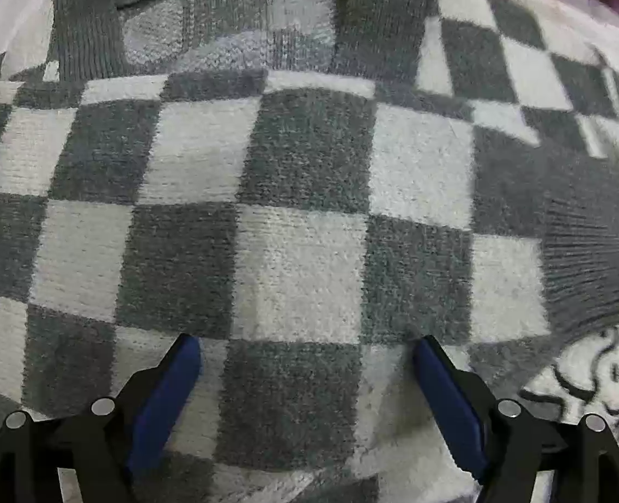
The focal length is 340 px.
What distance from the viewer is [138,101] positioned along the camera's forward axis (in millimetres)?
123

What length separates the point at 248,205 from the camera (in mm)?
117

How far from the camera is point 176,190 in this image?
0.12 metres

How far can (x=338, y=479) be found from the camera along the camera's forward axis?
0.335 ft

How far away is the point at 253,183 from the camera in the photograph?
11.9cm

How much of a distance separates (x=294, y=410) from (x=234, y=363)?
2.7 cm

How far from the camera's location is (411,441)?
0.11 m

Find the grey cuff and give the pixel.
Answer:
(596, 272)

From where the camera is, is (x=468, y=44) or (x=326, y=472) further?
(x=468, y=44)

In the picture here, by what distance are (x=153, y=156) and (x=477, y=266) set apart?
134 millimetres

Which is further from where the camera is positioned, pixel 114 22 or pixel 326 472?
pixel 114 22

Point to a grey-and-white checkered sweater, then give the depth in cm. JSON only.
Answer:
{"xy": [285, 206], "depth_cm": 11.8}

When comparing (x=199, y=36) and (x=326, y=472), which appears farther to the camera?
(x=199, y=36)

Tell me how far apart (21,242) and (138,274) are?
67 mm

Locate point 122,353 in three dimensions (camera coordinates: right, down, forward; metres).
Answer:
(-0.069, 0.038, 0.105)

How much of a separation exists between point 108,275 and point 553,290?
18.2 cm

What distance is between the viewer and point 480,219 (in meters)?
0.12

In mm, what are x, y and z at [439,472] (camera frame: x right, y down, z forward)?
(51, 87, 103)

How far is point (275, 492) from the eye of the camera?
0.10 metres
